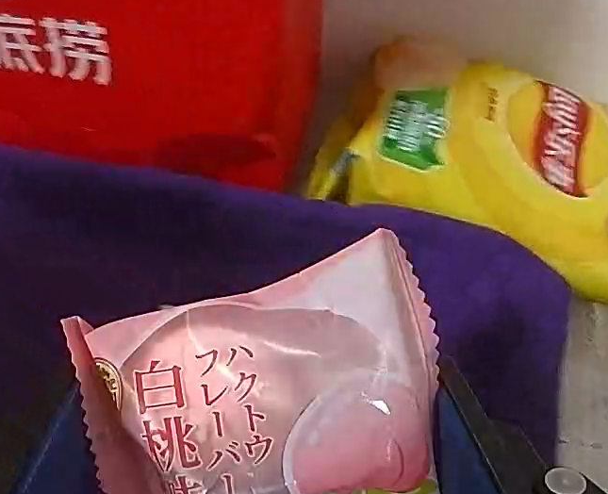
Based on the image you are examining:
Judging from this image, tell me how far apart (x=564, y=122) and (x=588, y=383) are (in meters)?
0.122

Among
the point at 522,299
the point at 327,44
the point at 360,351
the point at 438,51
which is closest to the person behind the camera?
the point at 360,351

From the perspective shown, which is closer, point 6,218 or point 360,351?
point 360,351

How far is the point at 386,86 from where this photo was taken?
257mm

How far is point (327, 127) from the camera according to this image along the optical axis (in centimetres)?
27.7

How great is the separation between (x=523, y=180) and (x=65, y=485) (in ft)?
0.709

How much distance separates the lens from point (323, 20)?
0.292 metres

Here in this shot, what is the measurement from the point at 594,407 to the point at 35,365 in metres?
0.232

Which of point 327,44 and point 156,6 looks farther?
point 327,44

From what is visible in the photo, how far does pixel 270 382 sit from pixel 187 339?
1.8 cm

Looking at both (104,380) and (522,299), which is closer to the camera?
(104,380)

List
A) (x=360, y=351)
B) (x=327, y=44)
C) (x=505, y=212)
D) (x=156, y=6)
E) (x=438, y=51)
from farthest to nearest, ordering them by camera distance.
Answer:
(x=327, y=44), (x=438, y=51), (x=505, y=212), (x=156, y=6), (x=360, y=351)

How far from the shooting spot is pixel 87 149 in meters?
0.236

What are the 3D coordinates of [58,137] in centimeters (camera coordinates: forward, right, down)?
(23.5, -10.7, -4.7)

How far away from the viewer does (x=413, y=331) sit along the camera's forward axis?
99mm

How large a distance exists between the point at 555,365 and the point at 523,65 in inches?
6.94

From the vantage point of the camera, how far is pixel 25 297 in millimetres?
226

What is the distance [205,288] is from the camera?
0.233 meters

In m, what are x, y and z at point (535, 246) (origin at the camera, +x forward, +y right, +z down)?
(0.233, 0.098, 0.001)

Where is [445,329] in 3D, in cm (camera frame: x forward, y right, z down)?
(21.6, 5.4, 3.2)

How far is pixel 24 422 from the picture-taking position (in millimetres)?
87

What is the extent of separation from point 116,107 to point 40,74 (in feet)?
0.119

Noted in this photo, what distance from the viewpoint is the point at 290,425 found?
3.69 inches
